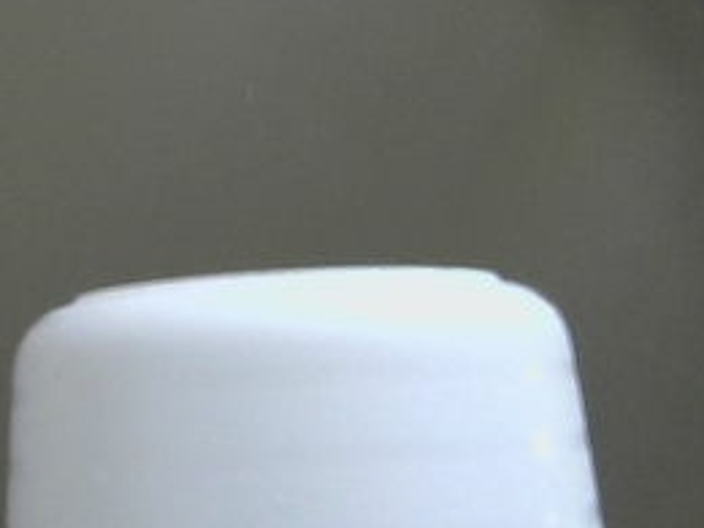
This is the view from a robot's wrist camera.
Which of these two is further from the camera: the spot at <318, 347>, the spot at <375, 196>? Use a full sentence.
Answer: Depth comparison of the spot at <318, 347> and the spot at <375, 196>: the farther is the spot at <375, 196>.
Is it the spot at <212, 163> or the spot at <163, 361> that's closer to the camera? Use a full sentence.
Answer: Of the two, the spot at <212, 163> and the spot at <163, 361>, the one nearest the camera is the spot at <163, 361>.
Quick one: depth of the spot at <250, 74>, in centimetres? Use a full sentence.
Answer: The camera sees the spot at <250, 74> at a depth of 33.1 centimetres.
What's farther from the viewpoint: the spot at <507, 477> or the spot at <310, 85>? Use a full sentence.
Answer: Measured from the camera, the farther of the spot at <507, 477> and the spot at <310, 85> is the spot at <310, 85>.
